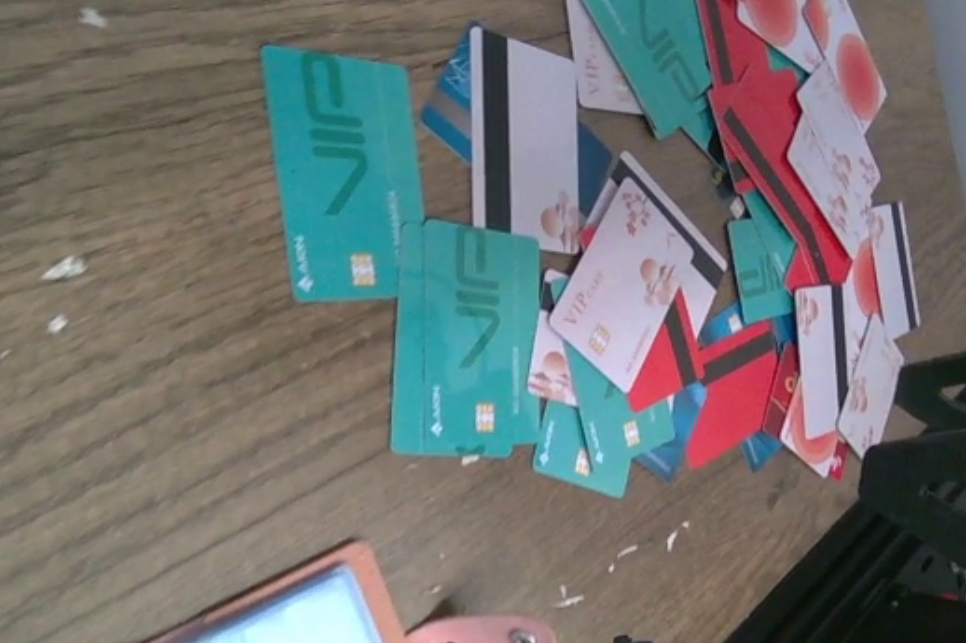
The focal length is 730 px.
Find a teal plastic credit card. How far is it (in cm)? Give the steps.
Pixel: (470, 278)
Opposite edges: (464, 453), (470, 227)
Size in pixels = √((470 − 464)² + (453 − 227)²) = 226 px
True size ≈ 8.8 cm
Depth = focal length × true size ÷ size in pixels = 730 × 8.8 ÷ 226 = 28.4 cm
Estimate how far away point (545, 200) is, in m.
0.310
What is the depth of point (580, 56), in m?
0.323
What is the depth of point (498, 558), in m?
0.296
